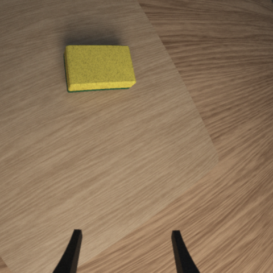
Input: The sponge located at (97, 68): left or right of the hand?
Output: left
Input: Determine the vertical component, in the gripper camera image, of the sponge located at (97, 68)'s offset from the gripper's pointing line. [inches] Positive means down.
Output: -3.8
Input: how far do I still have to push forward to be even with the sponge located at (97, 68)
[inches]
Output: 6.6
